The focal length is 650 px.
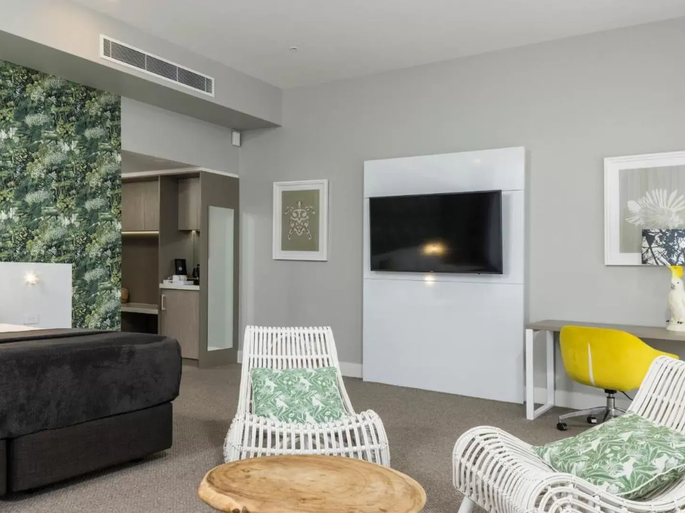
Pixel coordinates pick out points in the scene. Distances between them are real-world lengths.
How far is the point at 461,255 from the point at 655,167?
155 centimetres

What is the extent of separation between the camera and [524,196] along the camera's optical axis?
5234 millimetres

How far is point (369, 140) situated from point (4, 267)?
10.9 feet

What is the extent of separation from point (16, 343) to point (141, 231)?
425 cm

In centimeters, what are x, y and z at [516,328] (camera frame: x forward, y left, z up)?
(520, -139, -58)

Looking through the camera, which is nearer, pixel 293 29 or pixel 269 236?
pixel 293 29

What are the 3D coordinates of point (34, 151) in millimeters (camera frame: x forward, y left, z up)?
(4834, 2344, 797)

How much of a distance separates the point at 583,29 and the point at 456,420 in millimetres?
3101

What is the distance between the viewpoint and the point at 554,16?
186 inches

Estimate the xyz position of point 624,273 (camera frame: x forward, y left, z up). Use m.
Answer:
(4.86, -2.10, -0.13)

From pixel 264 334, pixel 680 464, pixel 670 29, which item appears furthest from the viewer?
pixel 670 29

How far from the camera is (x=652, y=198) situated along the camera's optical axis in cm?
474

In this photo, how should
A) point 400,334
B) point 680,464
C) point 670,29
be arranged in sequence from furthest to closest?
point 400,334 → point 670,29 → point 680,464

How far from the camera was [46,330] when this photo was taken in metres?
3.79

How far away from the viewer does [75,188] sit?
203 inches

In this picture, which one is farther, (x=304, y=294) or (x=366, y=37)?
(x=304, y=294)

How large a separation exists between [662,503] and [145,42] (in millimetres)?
4620

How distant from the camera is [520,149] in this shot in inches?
205

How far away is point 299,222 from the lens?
6.51 m

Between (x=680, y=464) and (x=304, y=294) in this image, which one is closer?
(x=680, y=464)

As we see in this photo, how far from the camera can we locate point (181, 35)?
16.7 ft

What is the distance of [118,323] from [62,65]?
218 centimetres

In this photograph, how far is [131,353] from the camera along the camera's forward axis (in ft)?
10.9
